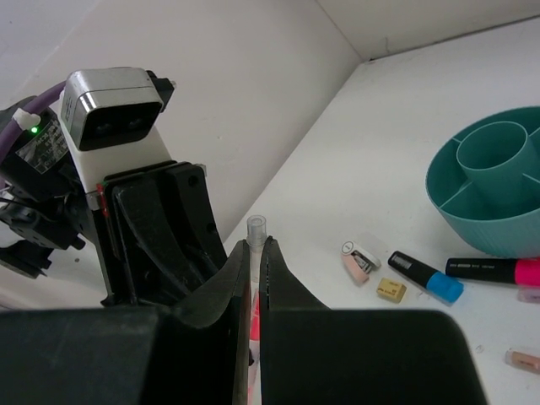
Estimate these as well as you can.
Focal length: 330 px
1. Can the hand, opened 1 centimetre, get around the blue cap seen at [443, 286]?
No
